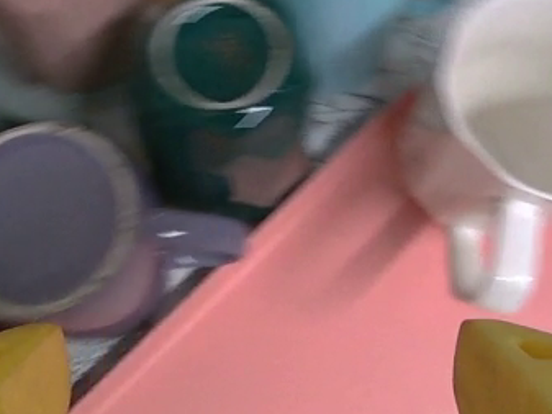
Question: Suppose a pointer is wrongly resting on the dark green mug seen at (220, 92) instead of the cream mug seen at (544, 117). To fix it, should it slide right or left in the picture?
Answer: right

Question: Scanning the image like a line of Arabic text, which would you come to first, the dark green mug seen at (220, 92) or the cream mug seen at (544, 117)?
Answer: the cream mug

